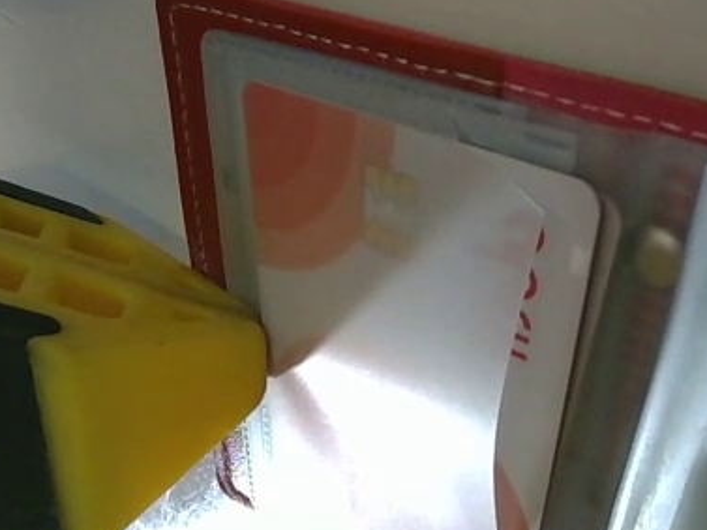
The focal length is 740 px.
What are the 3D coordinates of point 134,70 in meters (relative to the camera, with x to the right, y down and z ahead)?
(-0.038, -0.034, 0.136)

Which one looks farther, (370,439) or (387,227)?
(370,439)

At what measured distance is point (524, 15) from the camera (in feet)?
0.261

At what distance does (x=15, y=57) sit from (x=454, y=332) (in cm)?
11.9

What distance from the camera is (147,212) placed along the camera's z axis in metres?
0.152

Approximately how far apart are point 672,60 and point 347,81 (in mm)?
42

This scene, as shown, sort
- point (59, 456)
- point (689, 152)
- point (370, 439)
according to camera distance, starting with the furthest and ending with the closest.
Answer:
point (370, 439)
point (59, 456)
point (689, 152)

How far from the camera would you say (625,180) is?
0.250 ft

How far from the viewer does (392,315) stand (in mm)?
105

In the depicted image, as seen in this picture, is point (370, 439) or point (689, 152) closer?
point (689, 152)

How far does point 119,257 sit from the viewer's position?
0.128 m

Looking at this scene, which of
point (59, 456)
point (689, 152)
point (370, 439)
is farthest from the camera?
point (370, 439)

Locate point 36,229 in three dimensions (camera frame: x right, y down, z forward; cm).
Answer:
(-5.1, -0.5, 12.5)

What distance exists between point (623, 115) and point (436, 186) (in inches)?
1.02

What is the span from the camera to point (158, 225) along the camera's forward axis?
15.1cm

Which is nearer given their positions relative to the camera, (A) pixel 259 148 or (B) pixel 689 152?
(B) pixel 689 152

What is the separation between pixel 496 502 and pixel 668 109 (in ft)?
0.205

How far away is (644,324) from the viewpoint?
0.080 meters

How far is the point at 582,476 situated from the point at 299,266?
0.171 ft

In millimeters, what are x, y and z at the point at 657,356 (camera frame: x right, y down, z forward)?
(34, 10, 80)

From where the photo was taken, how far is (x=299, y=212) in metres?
0.111

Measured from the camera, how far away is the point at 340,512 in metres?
0.138
